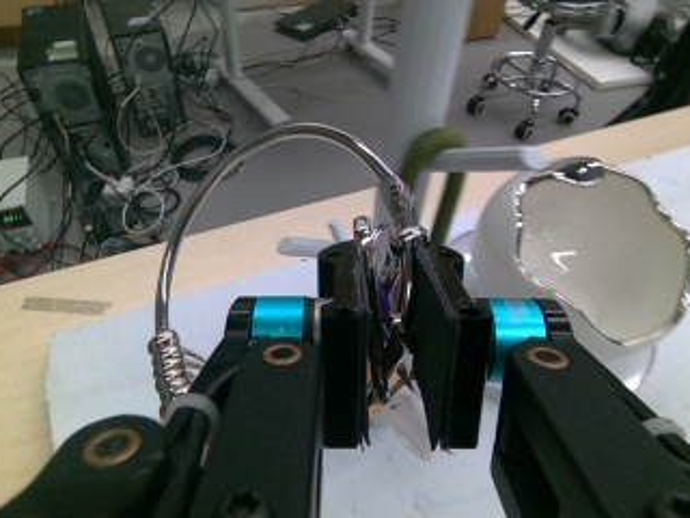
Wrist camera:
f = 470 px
- farther from viewpoint point [486, 240] vs the bowl at pixel [604, 260]: bowl at pixel [604, 260]
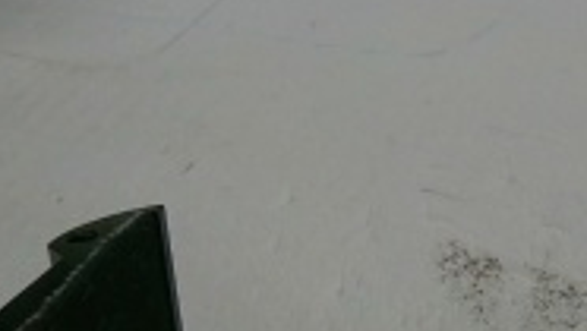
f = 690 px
- farther from viewpoint point [452, 181] vs point [238, 58]: point [238, 58]
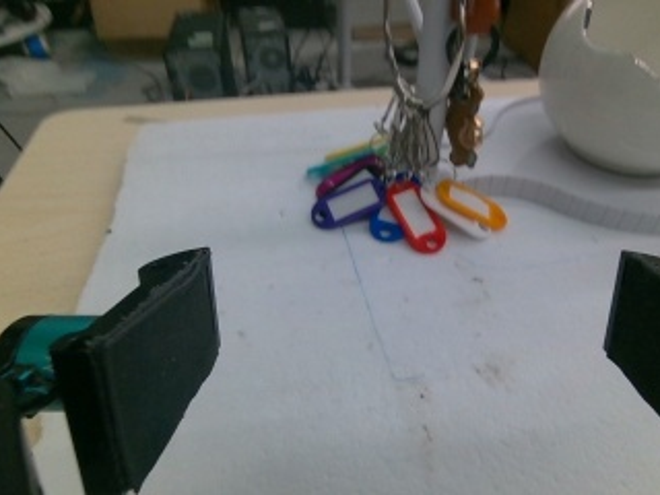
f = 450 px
- farther from viewpoint point [576, 246] vs point [378, 44]: point [378, 44]
